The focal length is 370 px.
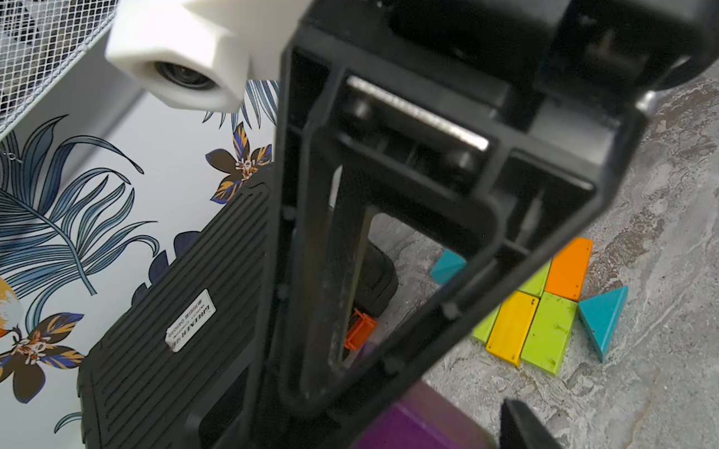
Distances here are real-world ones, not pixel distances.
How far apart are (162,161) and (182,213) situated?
8.1 centimetres

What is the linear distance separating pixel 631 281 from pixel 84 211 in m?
0.64

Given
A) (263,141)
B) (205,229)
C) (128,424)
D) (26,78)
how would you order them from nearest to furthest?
(26,78) → (128,424) → (205,229) → (263,141)

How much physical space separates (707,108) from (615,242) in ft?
0.55

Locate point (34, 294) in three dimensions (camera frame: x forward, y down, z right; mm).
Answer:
(508, 82, -405)

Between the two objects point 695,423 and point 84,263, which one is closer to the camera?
point 695,423

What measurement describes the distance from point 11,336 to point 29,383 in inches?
2.64

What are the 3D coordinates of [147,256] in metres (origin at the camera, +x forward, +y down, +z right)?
(0.593, 0.044, -0.316)

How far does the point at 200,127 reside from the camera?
0.60 meters

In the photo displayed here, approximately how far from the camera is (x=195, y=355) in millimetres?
422

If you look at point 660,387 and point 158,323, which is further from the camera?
point 158,323

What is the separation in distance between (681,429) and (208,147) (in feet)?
2.13

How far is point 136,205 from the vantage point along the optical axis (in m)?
0.57

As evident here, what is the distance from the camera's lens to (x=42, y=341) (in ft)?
1.72

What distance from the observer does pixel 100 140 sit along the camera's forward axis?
0.52 m

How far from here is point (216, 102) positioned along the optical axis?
0.13 metres

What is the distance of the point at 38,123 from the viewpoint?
472 mm

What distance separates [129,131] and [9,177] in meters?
0.13

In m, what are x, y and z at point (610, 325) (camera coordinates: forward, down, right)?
(0.280, 0.074, 0.196)

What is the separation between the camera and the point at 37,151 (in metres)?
0.48

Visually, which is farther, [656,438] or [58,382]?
[58,382]

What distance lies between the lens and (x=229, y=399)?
388 millimetres

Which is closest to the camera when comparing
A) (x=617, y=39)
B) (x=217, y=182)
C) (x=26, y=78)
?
(x=617, y=39)
